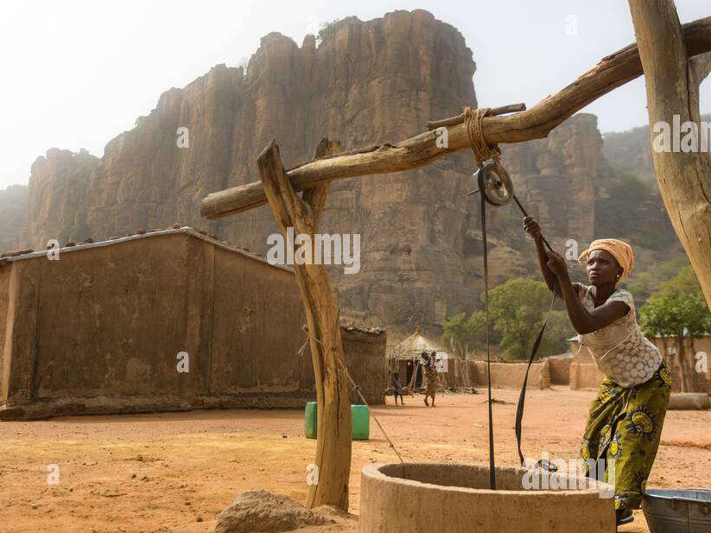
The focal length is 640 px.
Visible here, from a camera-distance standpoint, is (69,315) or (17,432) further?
(69,315)

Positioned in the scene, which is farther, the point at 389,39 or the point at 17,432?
the point at 389,39

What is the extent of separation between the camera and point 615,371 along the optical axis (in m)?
3.95

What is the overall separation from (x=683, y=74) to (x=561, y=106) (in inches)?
27.3

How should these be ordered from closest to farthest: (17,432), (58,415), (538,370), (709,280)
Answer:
1. (709,280)
2. (17,432)
3. (58,415)
4. (538,370)

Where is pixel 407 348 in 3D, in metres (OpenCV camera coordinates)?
(2.60, 4.19, 32.52)

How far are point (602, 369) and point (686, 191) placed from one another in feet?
5.06

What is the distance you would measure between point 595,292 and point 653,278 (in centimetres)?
7114

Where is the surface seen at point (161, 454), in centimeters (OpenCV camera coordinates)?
(-231, 225, 737)

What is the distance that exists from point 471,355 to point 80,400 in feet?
133

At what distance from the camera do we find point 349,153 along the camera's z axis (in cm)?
465

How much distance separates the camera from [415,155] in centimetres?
423

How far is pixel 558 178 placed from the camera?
248 feet

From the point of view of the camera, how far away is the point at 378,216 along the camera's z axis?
54168 mm

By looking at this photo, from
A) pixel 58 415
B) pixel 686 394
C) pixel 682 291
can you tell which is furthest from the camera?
pixel 682 291

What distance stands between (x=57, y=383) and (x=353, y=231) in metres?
43.4

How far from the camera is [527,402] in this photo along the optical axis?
22.4 m

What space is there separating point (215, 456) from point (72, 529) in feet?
11.4

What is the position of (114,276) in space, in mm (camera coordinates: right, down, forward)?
(-5028, 194, 12936)

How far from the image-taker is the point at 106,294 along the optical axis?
1277 cm

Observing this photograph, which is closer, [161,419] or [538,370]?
[161,419]

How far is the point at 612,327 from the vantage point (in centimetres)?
391

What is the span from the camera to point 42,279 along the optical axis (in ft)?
39.6
